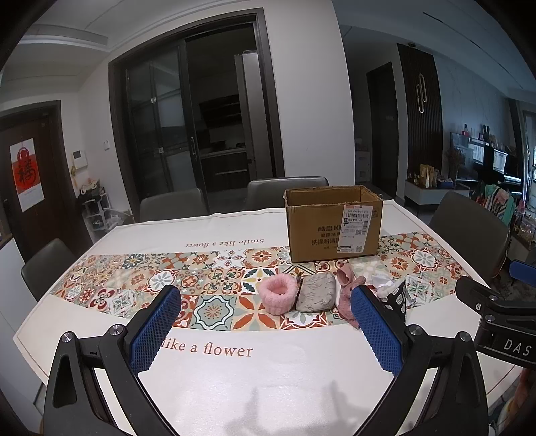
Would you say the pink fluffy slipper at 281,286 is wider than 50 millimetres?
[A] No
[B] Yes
B
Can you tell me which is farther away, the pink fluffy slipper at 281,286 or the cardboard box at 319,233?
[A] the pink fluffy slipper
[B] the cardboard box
B
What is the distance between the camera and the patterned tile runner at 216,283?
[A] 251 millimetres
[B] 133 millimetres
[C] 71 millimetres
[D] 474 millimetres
D
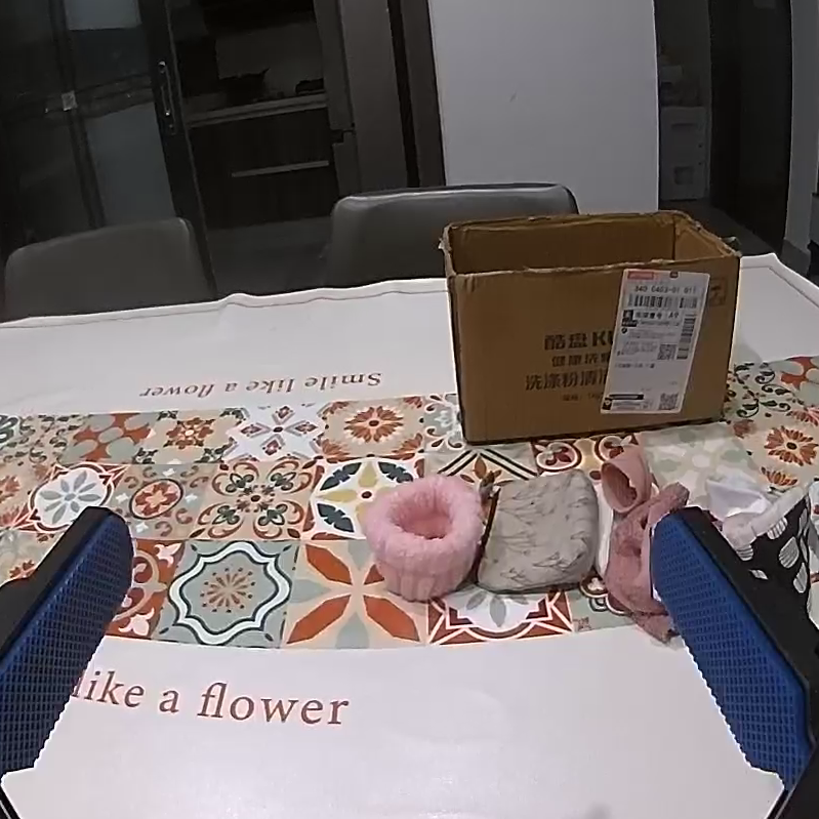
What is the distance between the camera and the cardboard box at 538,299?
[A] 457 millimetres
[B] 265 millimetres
A
